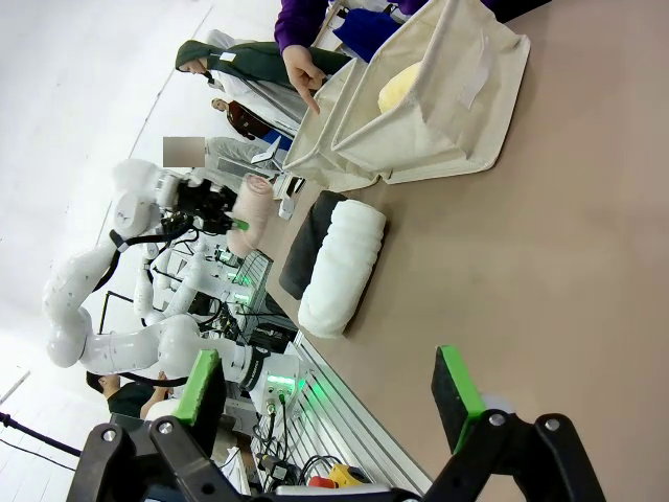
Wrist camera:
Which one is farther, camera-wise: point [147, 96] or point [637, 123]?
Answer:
Point [147, 96]
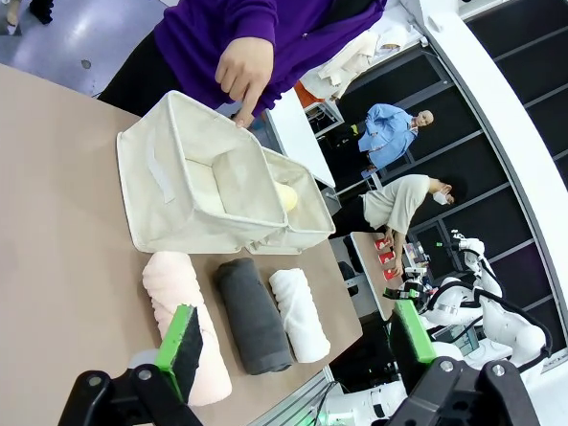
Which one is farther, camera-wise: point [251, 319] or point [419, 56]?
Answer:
Point [419, 56]
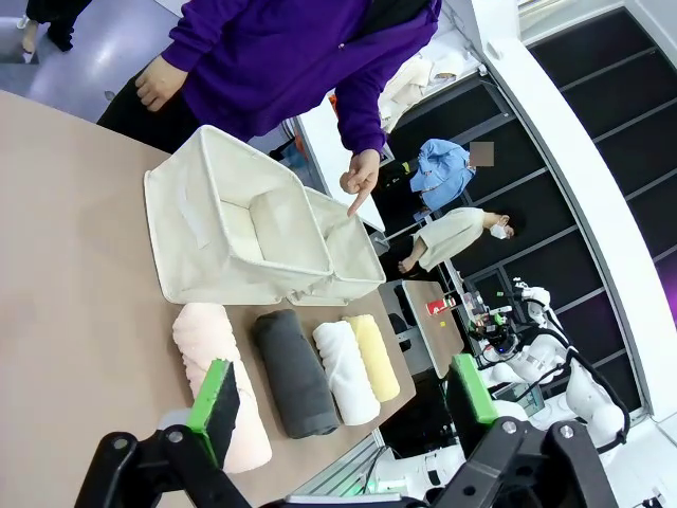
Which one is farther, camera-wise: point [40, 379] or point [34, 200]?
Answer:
Point [34, 200]
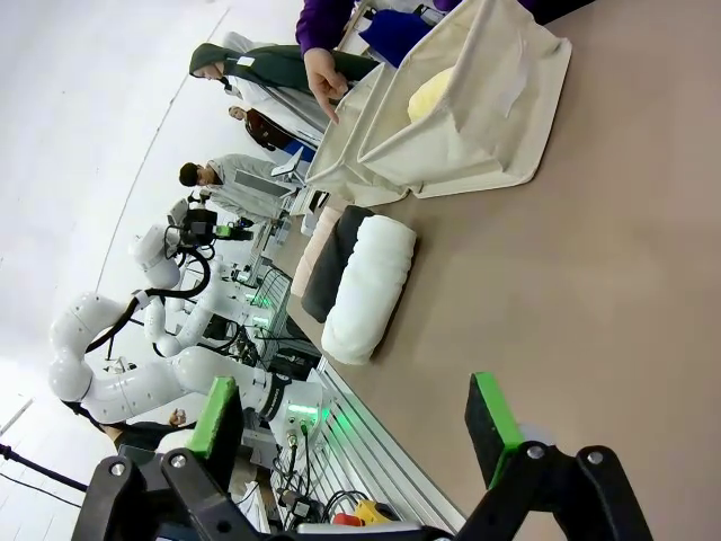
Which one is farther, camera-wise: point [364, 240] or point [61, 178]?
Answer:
Point [61, 178]
